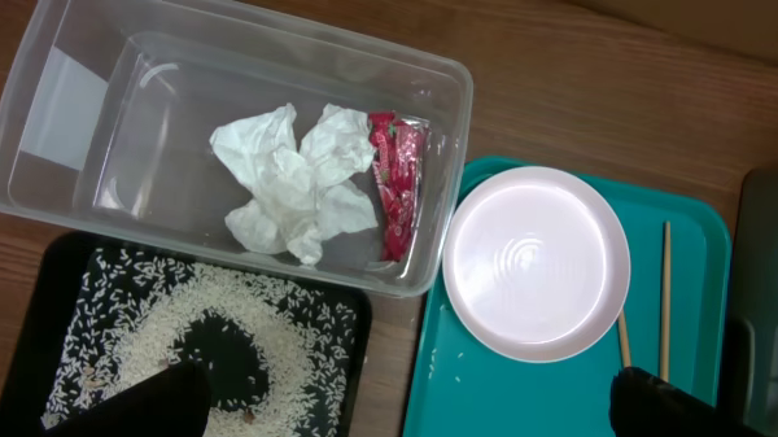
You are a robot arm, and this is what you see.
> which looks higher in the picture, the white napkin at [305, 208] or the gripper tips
the white napkin at [305, 208]
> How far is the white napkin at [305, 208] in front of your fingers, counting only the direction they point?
about 0.263 m
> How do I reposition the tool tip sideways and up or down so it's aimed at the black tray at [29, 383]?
left: 0.322 m; down: 0.194 m
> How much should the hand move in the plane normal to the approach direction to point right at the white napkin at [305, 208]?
left: 0.091 m; down: 0.066 m
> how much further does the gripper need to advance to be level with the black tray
about 0.189 m
